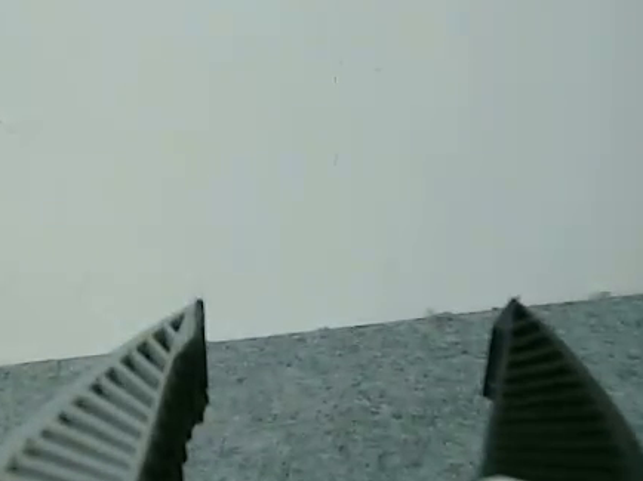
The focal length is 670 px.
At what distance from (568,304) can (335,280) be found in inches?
6.72

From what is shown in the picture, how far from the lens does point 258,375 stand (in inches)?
17.83

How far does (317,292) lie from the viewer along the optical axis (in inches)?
19.21

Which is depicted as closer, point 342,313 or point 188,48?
point 188,48

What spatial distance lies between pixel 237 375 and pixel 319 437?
0.087 metres

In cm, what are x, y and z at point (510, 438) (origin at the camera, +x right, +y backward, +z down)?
(2.5, -9.1, 2.6)

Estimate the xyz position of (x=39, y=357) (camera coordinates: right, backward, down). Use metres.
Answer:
(-0.209, -0.490, 0.087)

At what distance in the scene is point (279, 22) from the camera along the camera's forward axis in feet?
1.355

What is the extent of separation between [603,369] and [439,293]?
0.117 metres

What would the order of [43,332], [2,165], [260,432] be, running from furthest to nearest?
[43,332] → [2,165] → [260,432]

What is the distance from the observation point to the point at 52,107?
42.0cm

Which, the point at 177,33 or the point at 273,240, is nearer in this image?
the point at 177,33

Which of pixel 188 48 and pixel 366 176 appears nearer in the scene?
pixel 188 48

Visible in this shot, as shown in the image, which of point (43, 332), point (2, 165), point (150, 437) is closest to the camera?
point (150, 437)

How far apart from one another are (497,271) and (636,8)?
19.4 cm

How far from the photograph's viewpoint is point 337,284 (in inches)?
19.17

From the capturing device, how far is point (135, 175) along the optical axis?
0.443 metres

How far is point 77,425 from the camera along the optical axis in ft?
0.295

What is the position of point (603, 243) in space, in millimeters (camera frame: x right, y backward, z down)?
(200, -491, 2)

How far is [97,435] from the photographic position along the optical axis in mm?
88

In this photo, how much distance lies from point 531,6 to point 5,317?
0.417 metres

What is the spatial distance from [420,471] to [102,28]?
31.7 centimetres

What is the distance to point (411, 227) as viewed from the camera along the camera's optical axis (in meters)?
0.474
